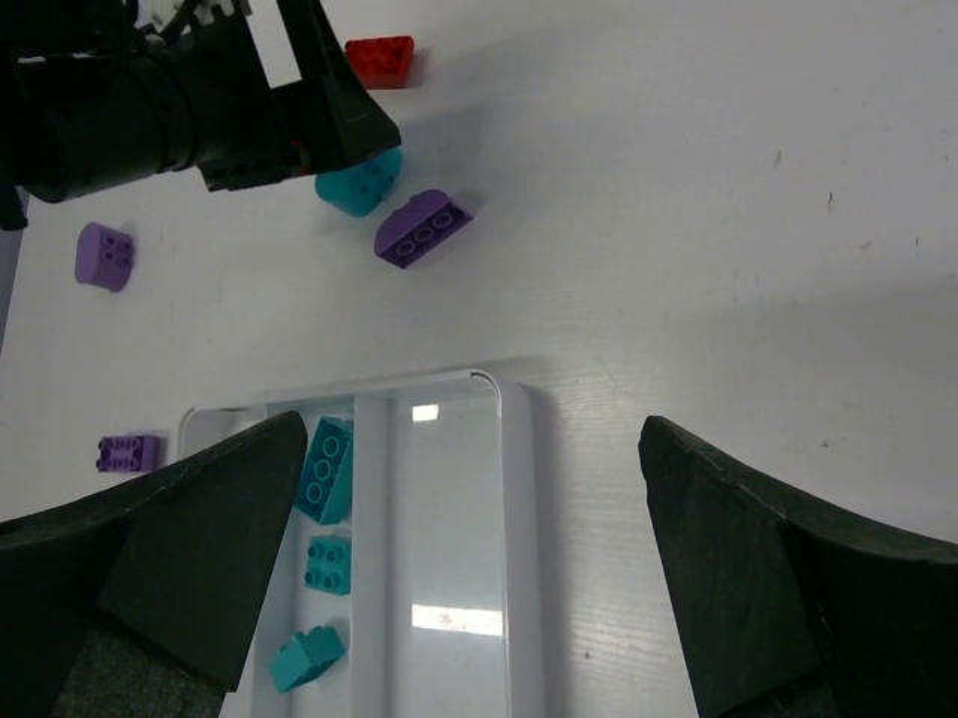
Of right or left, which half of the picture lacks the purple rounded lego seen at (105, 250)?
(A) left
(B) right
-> B
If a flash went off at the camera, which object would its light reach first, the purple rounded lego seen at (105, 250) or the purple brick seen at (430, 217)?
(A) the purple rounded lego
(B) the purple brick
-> B
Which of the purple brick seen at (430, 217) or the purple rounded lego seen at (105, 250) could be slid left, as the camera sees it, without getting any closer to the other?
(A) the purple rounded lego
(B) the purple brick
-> A
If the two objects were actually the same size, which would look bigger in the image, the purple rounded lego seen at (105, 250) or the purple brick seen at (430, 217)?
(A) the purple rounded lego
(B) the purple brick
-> B
